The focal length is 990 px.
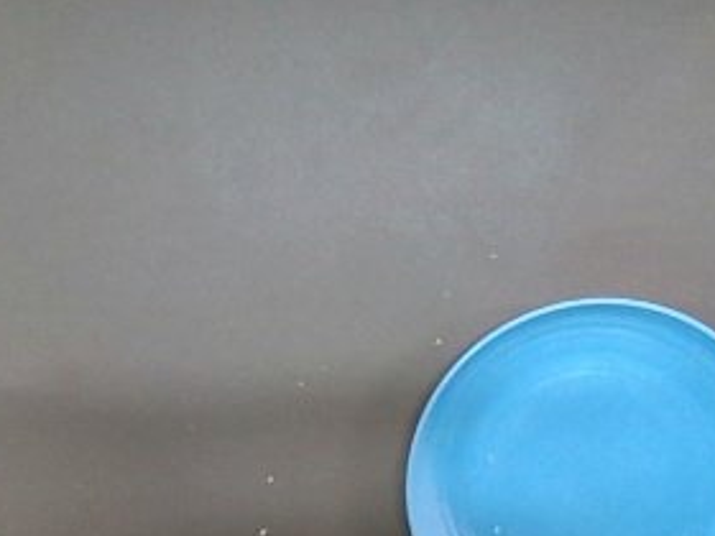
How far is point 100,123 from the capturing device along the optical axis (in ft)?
1.751

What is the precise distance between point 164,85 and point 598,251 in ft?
0.801

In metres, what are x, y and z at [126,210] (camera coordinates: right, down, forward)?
(-0.124, -0.030, 0.534)

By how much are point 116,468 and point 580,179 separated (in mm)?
295

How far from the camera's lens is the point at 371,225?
529 mm

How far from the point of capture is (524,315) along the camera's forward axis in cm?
50.2

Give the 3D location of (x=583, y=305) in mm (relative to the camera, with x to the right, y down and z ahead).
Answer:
(114, 19, 503)

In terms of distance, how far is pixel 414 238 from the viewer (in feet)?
1.733

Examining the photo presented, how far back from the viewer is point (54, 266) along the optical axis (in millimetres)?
536

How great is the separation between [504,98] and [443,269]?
9.4 centimetres

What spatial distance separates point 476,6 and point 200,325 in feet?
0.722

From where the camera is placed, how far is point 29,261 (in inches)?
21.13

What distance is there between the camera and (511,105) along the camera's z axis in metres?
0.525

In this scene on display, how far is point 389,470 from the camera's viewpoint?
0.531 meters

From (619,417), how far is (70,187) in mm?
316

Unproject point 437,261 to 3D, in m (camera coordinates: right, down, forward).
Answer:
(0.042, -0.002, 0.528)

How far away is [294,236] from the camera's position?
531 millimetres

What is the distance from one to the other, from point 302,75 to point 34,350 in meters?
0.208
